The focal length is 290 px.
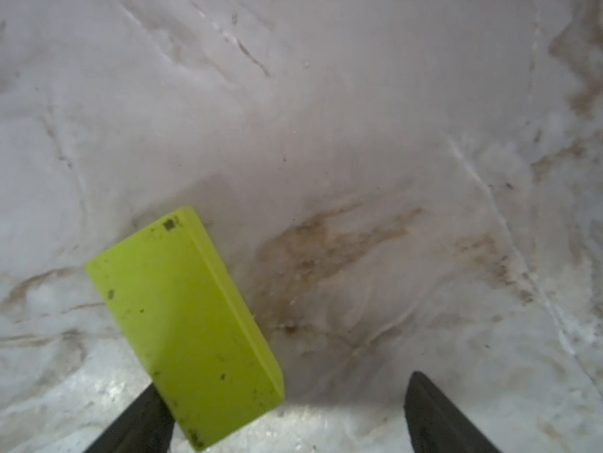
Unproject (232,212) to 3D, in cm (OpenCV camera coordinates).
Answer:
(-2.2, -0.4, 9.4)

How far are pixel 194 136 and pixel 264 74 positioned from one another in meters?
0.028

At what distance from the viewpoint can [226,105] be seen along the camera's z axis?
0.090m

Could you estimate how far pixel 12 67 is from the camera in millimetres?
82

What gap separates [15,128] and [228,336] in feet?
0.282

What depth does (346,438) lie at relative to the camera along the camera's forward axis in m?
0.106

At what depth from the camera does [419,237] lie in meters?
0.101

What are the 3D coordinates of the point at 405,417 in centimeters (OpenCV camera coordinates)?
(3.4, 5.8, 9.8)

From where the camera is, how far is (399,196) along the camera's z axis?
9.9 centimetres

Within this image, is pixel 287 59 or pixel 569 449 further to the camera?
pixel 569 449

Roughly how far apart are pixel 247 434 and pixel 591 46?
6.65 inches

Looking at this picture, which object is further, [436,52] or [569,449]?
[569,449]

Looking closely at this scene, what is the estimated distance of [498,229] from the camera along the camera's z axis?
10.4 centimetres

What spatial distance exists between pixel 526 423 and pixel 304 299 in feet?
0.311

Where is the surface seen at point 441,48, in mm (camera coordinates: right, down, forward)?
(45, -54, 95)

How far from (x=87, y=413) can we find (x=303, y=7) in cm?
14.0

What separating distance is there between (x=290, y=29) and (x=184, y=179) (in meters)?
0.054

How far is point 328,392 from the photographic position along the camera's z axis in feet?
0.339

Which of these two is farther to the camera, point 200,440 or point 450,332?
point 450,332

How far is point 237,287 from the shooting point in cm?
9.6

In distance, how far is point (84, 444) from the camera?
0.096m
